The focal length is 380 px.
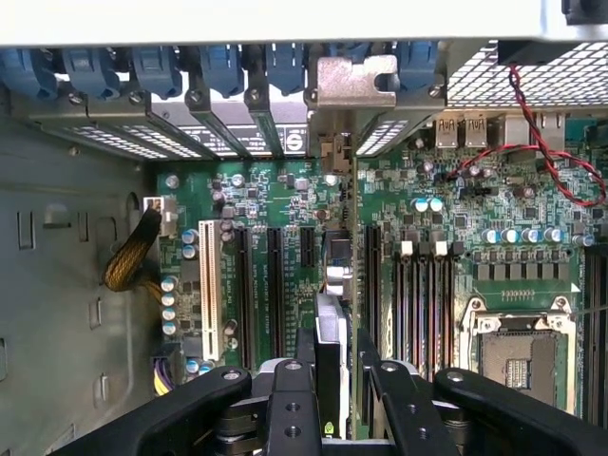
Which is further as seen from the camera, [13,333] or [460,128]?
[460,128]

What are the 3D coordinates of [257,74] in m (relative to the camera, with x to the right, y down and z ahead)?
(-0.015, -0.052, 0.124)

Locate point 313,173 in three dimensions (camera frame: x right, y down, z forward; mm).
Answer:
(7, -37, 237)

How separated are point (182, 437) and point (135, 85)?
0.353ft

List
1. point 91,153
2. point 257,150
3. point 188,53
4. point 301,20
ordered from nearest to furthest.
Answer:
point 301,20 → point 188,53 → point 91,153 → point 257,150

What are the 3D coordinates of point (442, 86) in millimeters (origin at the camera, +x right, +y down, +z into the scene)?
(47, -50, 127)

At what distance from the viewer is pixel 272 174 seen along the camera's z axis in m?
0.237

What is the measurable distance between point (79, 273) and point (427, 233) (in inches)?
7.65

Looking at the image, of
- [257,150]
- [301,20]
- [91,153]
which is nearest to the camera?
[301,20]

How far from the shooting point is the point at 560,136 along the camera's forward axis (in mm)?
207

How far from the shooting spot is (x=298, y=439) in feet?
0.244

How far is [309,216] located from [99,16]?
166 millimetres

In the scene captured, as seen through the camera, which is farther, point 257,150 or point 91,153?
point 257,150

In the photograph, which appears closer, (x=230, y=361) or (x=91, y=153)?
(x=91, y=153)

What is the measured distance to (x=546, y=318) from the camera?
239 millimetres

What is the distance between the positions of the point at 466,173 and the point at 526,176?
0.041m

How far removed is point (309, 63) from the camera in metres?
0.123

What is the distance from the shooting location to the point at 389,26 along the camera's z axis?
0.278 feet

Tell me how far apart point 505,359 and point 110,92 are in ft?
0.857

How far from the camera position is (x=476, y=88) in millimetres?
170

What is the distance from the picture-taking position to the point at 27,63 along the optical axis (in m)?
0.112

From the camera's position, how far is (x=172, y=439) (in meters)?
0.083

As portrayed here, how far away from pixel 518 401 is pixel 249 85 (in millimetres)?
120
